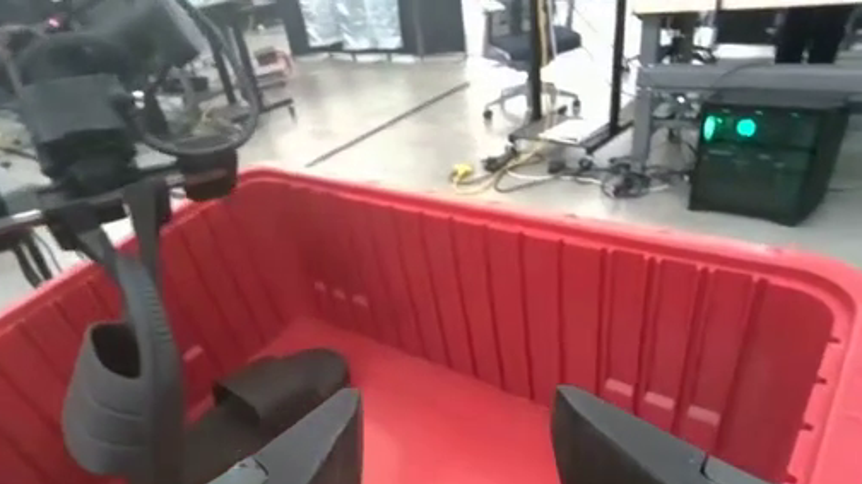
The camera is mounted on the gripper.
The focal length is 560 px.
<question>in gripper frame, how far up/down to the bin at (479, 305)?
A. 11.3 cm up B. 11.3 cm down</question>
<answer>B.</answer>
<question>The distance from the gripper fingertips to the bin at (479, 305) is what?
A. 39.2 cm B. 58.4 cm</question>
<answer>A.</answer>
